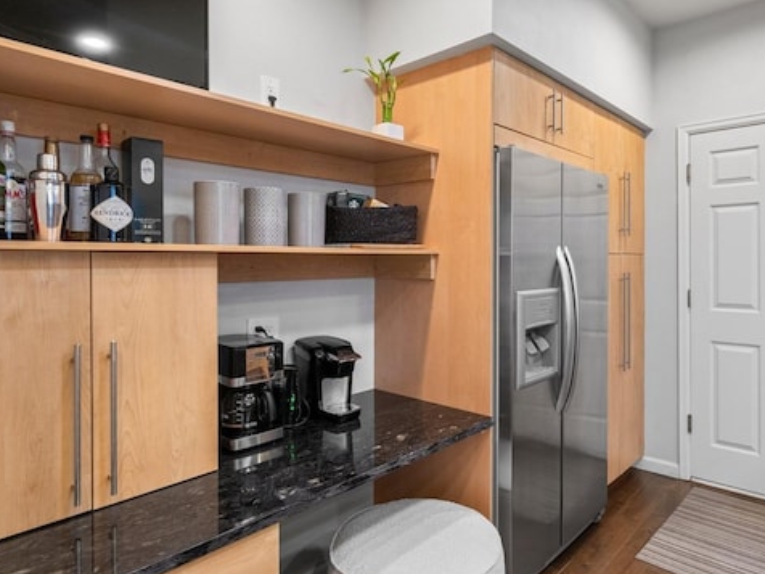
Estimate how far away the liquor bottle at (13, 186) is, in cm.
116.0
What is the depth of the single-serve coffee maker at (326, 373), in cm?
190.7
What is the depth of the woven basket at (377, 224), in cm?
188.0
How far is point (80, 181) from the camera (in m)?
1.274
